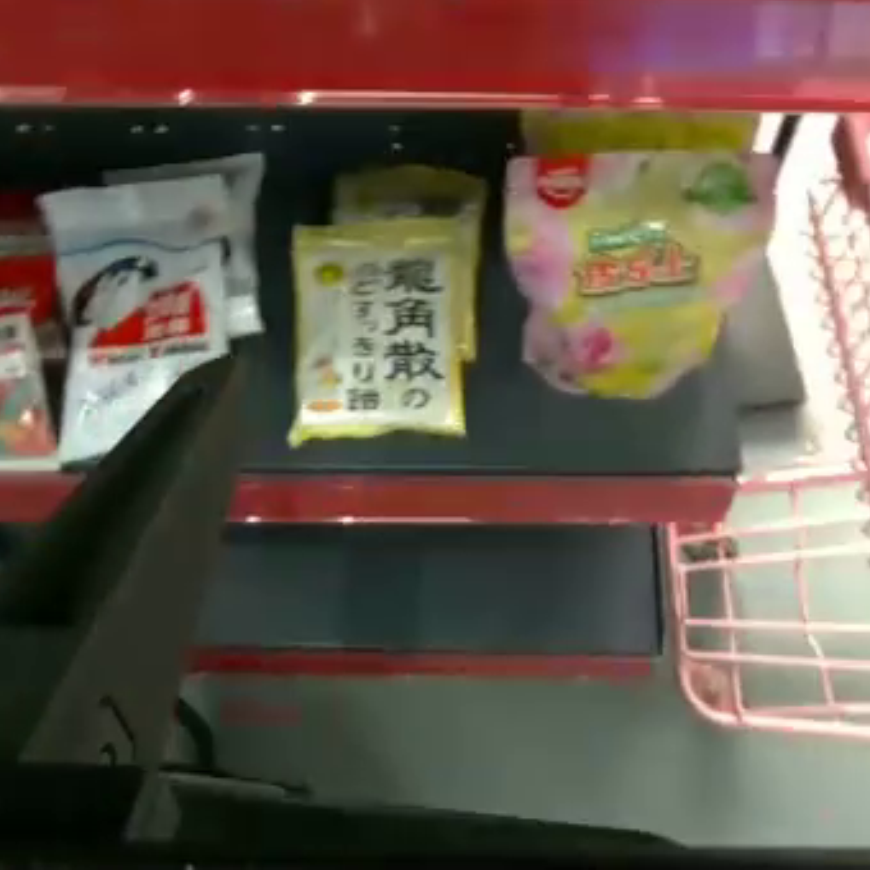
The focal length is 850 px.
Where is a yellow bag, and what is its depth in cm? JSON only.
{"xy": [379, 359], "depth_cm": 63.8}
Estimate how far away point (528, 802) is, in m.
0.988
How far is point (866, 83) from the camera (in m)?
0.272
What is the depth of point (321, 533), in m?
1.003
